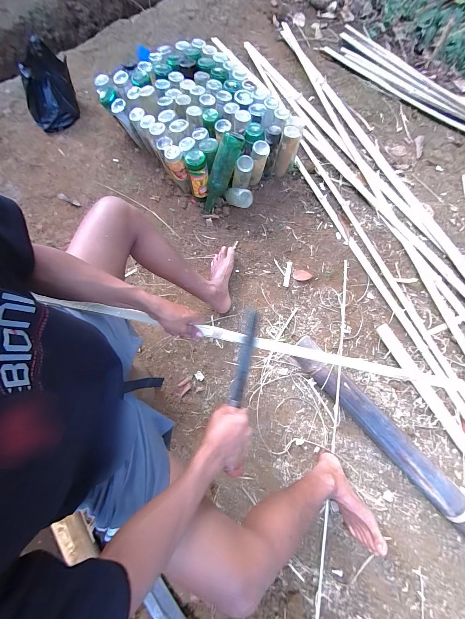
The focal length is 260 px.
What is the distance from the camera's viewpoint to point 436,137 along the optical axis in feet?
3.859

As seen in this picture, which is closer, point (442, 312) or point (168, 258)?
point (168, 258)

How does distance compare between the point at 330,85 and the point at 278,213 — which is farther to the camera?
the point at 330,85

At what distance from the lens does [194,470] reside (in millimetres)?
425

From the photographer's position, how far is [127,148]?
3.771ft

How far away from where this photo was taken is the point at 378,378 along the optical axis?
2.804ft

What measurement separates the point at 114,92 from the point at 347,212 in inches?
40.70

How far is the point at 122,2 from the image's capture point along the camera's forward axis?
1.808 metres

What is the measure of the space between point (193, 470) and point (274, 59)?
73.20 inches

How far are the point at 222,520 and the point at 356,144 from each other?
1.425m

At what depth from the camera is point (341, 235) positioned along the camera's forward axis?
1.001 metres

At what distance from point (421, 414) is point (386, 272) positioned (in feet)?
1.617

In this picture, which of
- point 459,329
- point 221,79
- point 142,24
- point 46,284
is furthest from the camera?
point 142,24

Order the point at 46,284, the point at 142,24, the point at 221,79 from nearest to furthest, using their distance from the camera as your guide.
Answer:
1. the point at 46,284
2. the point at 221,79
3. the point at 142,24

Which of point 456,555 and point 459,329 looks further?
point 459,329

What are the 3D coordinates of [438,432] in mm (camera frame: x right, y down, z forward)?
(636, 382, 800)

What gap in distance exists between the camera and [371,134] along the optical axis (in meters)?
1.185

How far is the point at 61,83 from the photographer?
1182mm

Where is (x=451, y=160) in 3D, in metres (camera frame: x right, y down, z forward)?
(0.964, -0.654, 1.137)

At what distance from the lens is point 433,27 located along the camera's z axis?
1507 mm

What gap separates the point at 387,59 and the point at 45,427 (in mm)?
2052

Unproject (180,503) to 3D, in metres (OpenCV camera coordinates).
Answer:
(-0.078, 0.292, 0.388)

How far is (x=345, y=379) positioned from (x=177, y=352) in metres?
0.538
